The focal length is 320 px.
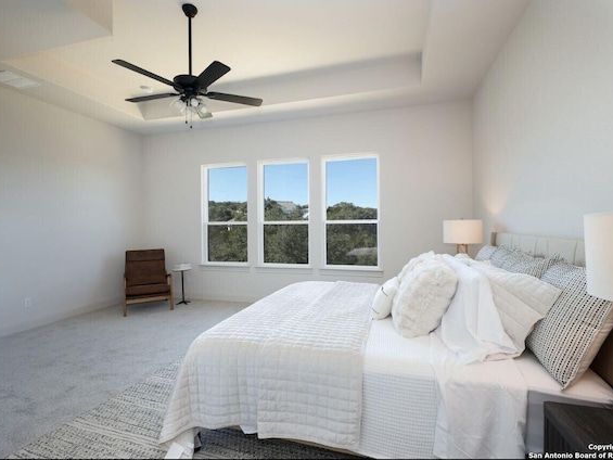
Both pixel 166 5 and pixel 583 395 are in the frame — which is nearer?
pixel 583 395

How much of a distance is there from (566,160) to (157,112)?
15.2 feet

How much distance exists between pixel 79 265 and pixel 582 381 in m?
5.21

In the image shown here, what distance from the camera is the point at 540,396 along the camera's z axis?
49.2 inches

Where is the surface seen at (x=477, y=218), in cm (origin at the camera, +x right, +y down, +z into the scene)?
(206, -14, 386)

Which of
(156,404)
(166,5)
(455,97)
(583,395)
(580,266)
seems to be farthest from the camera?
(455,97)

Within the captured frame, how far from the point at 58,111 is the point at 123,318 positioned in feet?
9.25

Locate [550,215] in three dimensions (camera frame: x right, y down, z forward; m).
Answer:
(1.59, -0.10, 2.10)

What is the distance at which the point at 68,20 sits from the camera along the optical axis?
2.28 metres

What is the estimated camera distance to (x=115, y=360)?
2.75m

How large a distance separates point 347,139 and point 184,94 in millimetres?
2415

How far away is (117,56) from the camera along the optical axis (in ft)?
10.9

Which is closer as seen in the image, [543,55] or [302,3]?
[543,55]

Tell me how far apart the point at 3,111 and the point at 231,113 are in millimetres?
2527

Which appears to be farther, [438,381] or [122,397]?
[122,397]

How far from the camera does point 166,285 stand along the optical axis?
448 centimetres

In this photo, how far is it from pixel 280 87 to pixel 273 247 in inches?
90.2

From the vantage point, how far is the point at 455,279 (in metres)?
1.68

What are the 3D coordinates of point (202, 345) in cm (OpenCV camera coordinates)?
(-54, 60, 161)

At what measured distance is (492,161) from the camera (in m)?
3.24

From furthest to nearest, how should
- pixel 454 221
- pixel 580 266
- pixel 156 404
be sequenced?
pixel 454 221 → pixel 156 404 → pixel 580 266

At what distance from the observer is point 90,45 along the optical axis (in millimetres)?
3089

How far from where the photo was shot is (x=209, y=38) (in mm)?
2986
